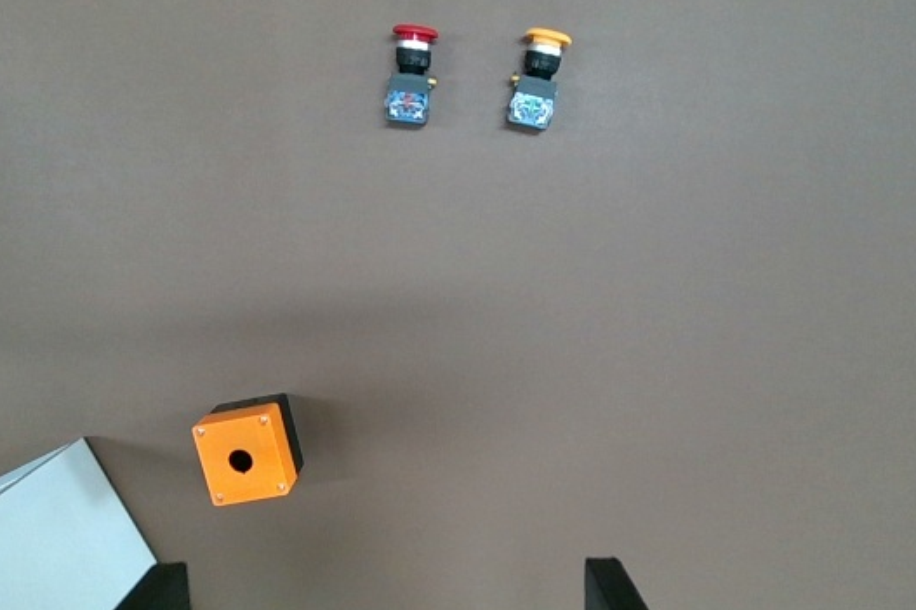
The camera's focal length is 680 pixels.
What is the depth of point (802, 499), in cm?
65.0
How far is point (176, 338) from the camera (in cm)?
63.9
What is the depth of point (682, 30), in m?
0.565
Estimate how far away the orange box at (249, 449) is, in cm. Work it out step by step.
Real size ≈ 8.8 cm
Edges: (200, 458), (298, 442)
Size in pixels = √((298 − 200)² + (458 − 442)²) = 99 px
Distance from the camera = focal length × real size ÷ size in pixels = 680 × 8.8 ÷ 99 = 60.4 cm
